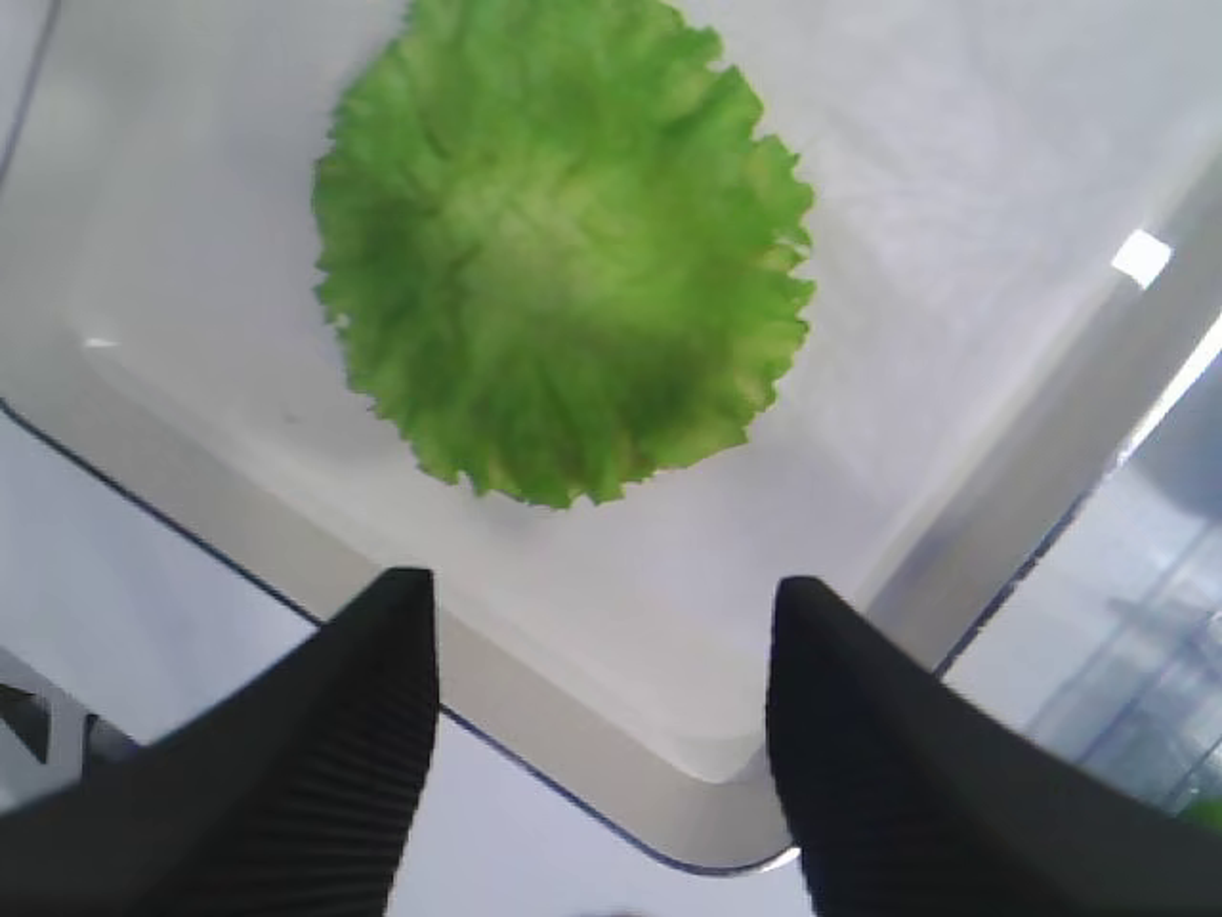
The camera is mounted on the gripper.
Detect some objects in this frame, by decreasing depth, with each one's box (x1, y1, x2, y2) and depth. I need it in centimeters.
green lettuce leaf: [313, 0, 813, 506]; 20.9 cm
white tray: [0, 0, 1222, 871]; 20.4 cm

